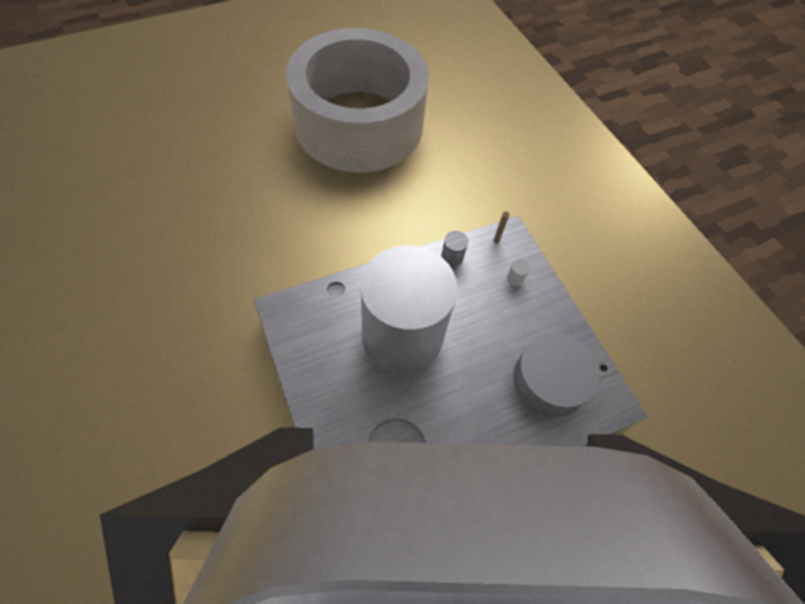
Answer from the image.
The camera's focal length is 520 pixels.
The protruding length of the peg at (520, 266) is 0.013 metres.
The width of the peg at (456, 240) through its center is 0.015 metres.
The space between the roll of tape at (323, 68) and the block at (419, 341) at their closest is 0.093 metres.
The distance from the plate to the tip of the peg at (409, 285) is 0.056 metres.
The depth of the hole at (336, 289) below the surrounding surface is 0.003 metres.
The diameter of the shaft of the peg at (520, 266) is 0.011 metres.
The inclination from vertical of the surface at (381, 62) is 0°.
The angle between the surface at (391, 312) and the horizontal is 0°.
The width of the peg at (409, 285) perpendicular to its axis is 0.047 metres.
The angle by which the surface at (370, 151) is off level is 90°.
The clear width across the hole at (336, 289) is 0.011 metres.
